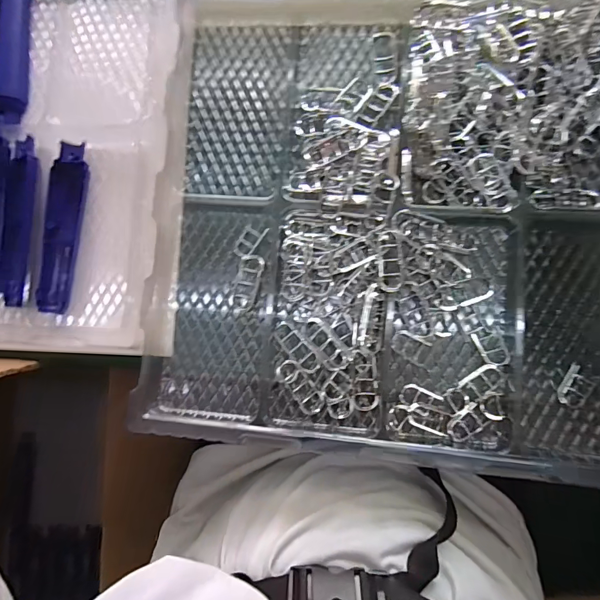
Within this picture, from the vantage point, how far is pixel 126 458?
493 mm

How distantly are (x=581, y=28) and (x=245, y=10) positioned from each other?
309 mm

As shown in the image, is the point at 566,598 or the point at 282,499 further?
the point at 566,598

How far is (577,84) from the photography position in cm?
36.1

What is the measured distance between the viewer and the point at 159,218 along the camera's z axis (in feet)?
1.227

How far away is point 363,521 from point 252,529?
10.0cm

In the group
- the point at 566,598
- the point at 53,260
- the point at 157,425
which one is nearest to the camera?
the point at 157,425

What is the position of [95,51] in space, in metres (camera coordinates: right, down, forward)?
(-0.216, -0.260, 0.413)

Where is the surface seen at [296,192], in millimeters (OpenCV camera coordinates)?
(-5, -100, 377)

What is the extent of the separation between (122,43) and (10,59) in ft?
0.404

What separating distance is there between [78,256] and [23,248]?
5.1cm

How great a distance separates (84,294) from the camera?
0.393m

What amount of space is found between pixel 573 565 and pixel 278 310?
916 mm

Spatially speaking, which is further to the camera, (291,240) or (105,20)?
(105,20)

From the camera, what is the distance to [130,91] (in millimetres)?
401

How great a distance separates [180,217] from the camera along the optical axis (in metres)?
0.392

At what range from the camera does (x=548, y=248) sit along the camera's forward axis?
0.369 m

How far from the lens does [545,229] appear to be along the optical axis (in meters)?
0.371

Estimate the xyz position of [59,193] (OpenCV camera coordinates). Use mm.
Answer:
(-241, -106, 391)

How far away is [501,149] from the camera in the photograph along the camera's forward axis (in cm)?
35.5

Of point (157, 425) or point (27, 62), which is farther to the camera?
point (27, 62)

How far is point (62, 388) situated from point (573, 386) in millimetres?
874

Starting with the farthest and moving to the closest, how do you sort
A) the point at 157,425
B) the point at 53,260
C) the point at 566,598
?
1. the point at 566,598
2. the point at 53,260
3. the point at 157,425
